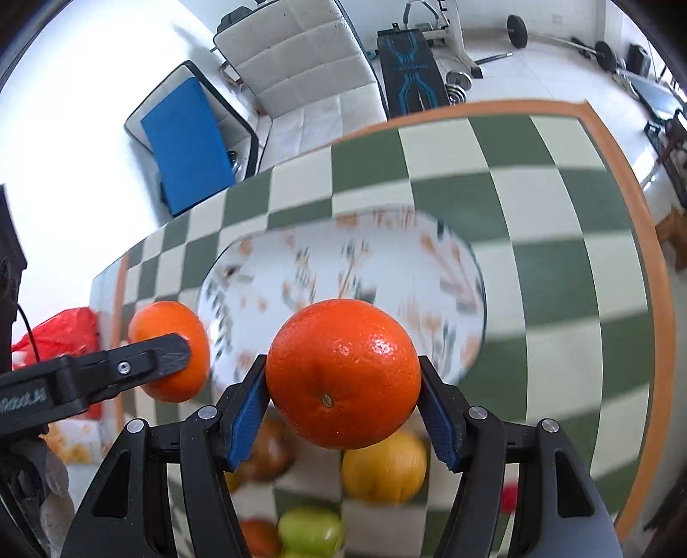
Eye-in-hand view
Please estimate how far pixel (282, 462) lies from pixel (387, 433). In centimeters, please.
Approximately 14.5 centimeters.
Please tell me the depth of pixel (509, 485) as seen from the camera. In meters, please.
Approximately 0.145 meters.
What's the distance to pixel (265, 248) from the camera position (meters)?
Approximately 0.258 meters.
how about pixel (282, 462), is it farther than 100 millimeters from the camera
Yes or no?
Yes.
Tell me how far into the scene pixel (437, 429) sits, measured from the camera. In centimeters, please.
Approximately 7.8 centimeters.
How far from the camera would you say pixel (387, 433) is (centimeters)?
Approximately 8.6 centimeters.
